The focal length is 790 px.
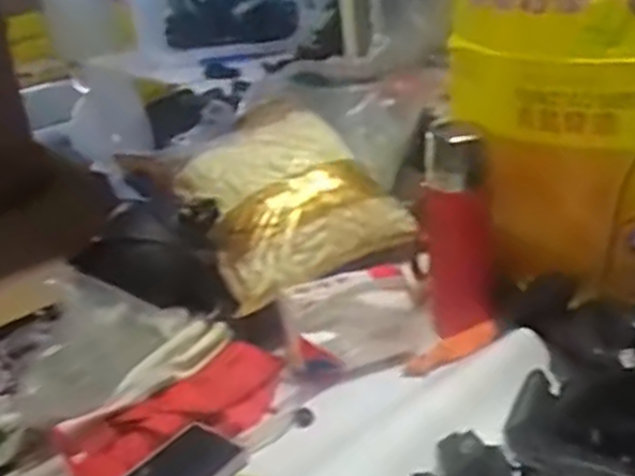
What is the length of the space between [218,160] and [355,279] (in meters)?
0.230

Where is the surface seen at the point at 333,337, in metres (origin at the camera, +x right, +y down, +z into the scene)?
(0.016, 0.099, 0.781)

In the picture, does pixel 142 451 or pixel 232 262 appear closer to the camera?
pixel 142 451

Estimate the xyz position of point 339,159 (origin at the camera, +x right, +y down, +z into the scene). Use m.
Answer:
(0.025, -0.086, 0.872)

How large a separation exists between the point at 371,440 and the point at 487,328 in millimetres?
203

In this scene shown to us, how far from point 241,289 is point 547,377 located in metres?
0.323

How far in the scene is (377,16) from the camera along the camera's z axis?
134.9cm

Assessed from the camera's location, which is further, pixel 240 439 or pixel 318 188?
pixel 318 188

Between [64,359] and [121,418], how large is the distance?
75mm

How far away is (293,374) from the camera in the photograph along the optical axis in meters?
0.814

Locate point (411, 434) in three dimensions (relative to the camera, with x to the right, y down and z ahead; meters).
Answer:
(0.084, 0.175, 0.692)

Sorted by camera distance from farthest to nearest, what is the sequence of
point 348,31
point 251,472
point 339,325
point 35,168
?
1. point 348,31
2. point 35,168
3. point 339,325
4. point 251,472

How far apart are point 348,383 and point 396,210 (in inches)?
8.71

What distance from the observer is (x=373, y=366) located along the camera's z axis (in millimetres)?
809

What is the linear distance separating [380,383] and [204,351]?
181 millimetres

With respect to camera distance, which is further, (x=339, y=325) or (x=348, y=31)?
(x=348, y=31)

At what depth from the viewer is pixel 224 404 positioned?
2.516 ft

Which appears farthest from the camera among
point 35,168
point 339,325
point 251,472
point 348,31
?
point 348,31

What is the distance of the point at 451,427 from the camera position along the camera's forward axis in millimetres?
696

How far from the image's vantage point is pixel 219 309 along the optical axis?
0.840 m

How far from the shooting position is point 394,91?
3.368ft

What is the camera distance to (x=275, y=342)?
86.9cm

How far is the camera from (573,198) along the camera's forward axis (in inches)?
32.15
